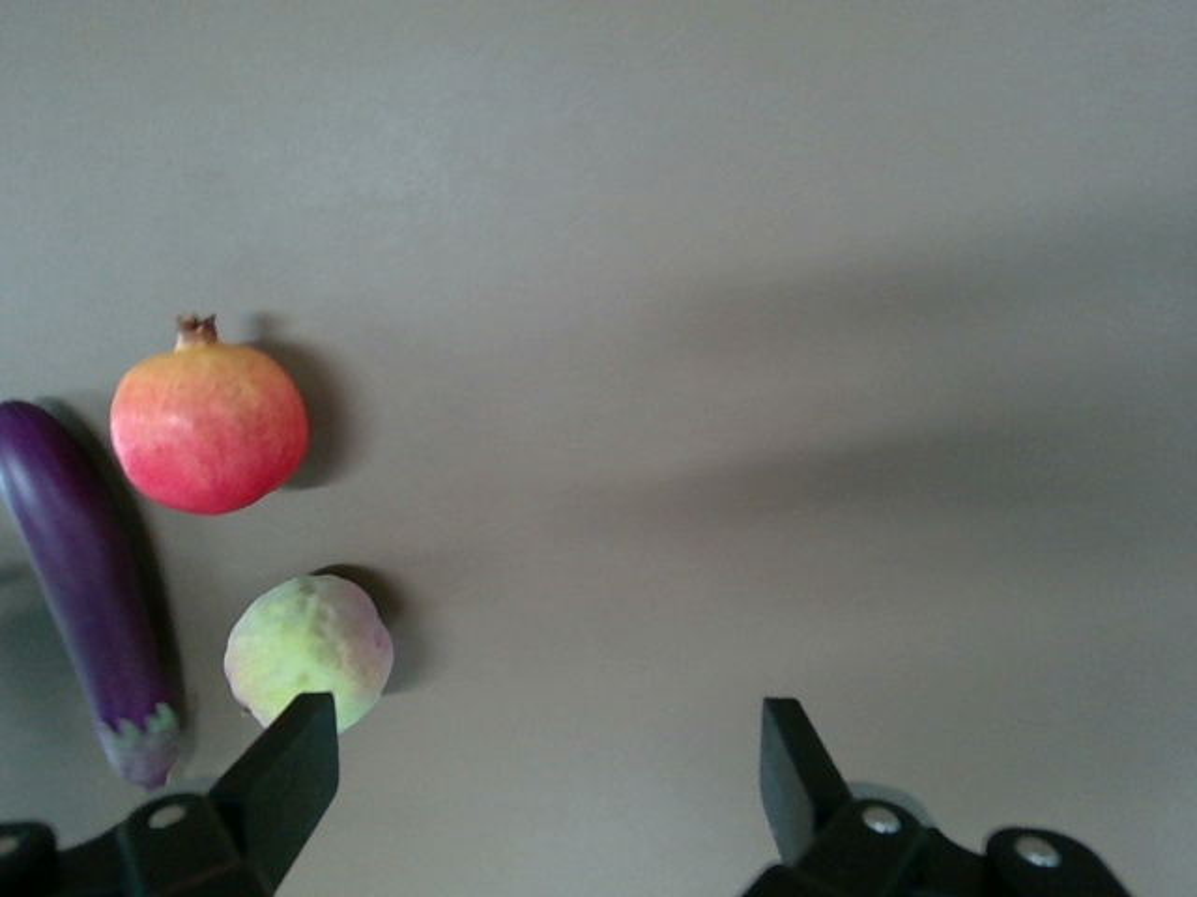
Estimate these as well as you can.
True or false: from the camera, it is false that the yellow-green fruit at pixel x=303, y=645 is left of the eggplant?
true
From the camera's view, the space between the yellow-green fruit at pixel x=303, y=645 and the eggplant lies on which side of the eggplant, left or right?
right
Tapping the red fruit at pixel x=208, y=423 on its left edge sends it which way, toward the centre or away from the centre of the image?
toward the centre
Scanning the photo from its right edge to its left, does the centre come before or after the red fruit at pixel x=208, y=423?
before
